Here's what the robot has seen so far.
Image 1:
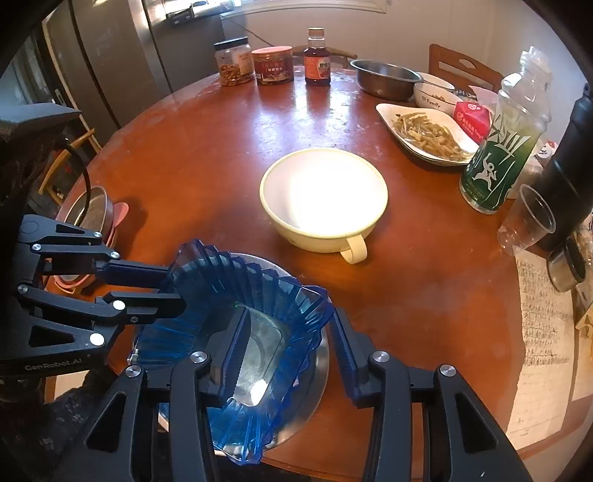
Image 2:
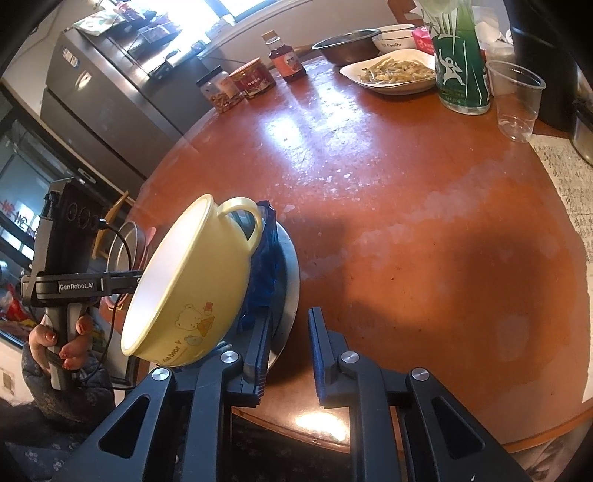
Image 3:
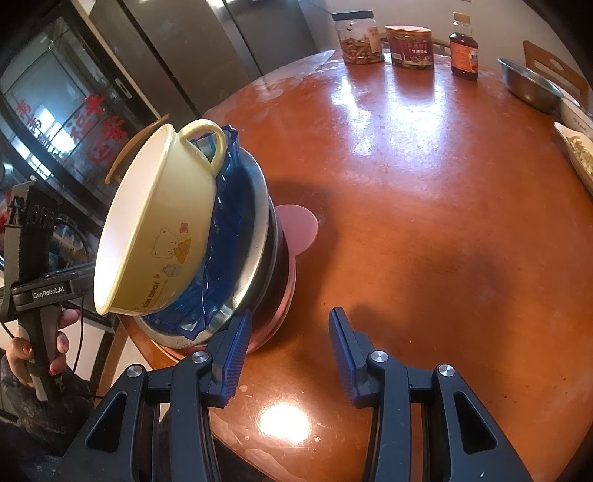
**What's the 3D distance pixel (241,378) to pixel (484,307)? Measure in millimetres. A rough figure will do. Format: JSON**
{"estimate_mm": 181}

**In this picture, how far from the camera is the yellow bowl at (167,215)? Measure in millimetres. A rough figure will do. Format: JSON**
{"estimate_mm": 79}

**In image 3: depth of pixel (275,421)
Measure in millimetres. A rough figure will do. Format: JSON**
{"estimate_mm": 124}

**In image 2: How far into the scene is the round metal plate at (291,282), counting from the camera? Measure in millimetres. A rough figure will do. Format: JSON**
{"estimate_mm": 129}

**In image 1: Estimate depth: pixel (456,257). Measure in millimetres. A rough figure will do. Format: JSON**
{"estimate_mm": 197}

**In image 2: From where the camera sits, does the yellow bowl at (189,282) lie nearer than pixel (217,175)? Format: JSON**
{"estimate": true}

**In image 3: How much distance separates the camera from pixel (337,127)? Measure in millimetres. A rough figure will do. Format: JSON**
{"estimate_mm": 249}

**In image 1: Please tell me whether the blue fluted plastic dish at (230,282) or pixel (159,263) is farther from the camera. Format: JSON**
{"estimate": "pixel (159,263)"}

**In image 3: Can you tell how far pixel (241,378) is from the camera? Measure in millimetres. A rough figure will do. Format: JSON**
{"estimate_mm": 146}

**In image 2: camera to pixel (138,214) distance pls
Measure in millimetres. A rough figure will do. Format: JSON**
{"estimate_mm": 501}

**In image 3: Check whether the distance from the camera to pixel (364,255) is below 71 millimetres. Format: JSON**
{"estimate": false}

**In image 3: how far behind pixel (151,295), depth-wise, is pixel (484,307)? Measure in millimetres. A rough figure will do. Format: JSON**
{"estimate_mm": 24}

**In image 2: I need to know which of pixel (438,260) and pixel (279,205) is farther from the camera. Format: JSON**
{"estimate": "pixel (279,205)"}

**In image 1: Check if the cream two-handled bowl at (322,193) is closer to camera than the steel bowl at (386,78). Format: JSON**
{"estimate": true}

